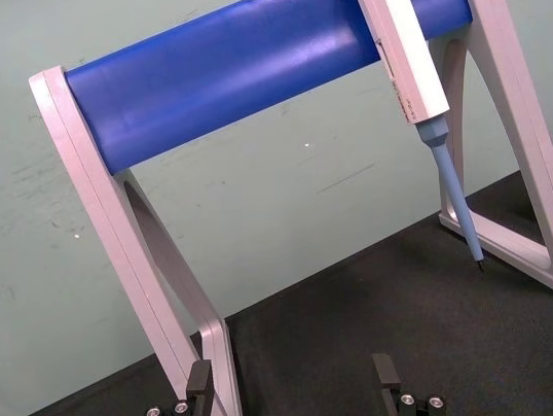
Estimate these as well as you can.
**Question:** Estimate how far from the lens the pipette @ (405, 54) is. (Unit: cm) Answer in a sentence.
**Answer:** The range from the camera to the pipette @ (405, 54) is 23.6 cm.

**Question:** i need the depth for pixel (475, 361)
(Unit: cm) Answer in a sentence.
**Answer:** Pixel (475, 361) is at a depth of 25.7 cm.

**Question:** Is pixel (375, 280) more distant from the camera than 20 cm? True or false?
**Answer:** true

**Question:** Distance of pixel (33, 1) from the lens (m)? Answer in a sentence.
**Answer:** Pixel (33, 1) lies at roughly 0.557 m from the camera.

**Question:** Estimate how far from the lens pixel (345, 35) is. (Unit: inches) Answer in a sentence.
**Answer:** The camera is separated from pixel (345, 35) by 10.8 in.

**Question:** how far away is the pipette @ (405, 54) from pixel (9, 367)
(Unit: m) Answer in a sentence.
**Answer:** The straight-line distance between pixel (9, 367) and the pipette @ (405, 54) is 0.751 m.

